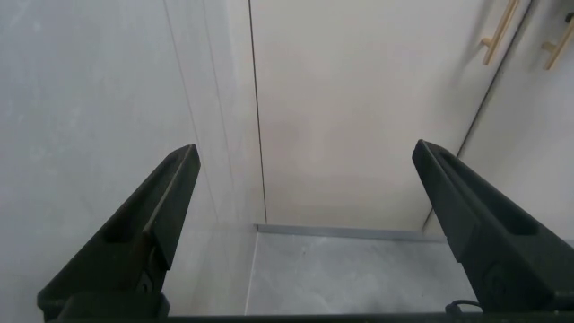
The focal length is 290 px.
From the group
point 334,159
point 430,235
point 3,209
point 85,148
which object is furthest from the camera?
point 430,235

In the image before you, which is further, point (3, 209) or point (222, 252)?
point (222, 252)

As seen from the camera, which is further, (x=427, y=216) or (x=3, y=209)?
(x=427, y=216)

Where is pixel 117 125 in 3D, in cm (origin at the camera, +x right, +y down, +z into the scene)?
(-11.1, -2.6, 19.2)

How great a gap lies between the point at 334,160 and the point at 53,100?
0.519 m

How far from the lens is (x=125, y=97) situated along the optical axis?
0.647 ft

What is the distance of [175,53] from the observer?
27.1 cm

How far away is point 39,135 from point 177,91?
15.2 centimetres

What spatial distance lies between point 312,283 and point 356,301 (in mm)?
116

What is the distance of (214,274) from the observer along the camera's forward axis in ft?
1.398

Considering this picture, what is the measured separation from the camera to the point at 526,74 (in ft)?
1.560

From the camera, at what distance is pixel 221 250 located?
453 millimetres

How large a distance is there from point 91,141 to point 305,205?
581 mm

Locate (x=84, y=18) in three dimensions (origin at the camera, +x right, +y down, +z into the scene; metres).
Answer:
(-0.111, -0.080, 0.159)

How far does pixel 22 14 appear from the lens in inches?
4.99

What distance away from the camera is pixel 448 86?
1.628 ft

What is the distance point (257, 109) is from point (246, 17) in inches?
6.26

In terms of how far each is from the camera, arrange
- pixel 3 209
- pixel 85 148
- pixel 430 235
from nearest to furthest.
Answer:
pixel 3 209 → pixel 85 148 → pixel 430 235

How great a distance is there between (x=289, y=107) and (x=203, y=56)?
0.220 metres

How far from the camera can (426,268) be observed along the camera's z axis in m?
0.789

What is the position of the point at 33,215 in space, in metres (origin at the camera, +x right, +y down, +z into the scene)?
(-0.117, 0.024, 0.134)

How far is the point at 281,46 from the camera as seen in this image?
1.536 ft
